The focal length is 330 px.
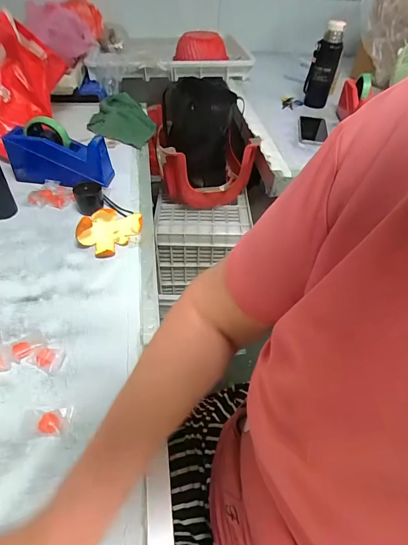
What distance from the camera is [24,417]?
37.9cm

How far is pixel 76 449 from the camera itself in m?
0.36

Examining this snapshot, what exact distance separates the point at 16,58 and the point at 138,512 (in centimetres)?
89.1

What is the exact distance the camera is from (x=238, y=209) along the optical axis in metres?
0.94

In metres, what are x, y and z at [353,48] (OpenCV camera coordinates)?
(0.598, -0.894, 1.312)

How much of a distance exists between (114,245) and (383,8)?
1.27m

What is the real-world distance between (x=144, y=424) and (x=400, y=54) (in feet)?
4.14

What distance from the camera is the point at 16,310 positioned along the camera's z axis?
0.48 m

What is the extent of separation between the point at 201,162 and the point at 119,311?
0.70 metres

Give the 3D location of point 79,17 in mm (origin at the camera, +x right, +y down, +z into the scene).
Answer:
(-440, -896, 1155)

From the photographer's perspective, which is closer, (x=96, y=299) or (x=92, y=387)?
(x=92, y=387)

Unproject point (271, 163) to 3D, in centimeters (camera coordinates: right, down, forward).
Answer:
(16.4, -26.2, 79.2)

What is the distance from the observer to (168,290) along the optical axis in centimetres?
102.1

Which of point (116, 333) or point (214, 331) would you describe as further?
point (116, 333)

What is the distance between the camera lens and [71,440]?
0.37 metres

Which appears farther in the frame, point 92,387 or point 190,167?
point 190,167

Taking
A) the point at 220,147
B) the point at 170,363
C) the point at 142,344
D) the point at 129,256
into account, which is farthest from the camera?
the point at 220,147

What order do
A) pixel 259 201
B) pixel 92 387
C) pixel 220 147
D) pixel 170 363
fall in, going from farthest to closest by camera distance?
pixel 259 201, pixel 220 147, pixel 92 387, pixel 170 363

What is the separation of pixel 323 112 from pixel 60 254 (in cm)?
99.0

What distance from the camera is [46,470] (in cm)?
34.3

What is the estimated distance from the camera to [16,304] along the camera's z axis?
1.604ft

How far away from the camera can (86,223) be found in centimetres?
56.2

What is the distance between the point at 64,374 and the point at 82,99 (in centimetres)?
101.0
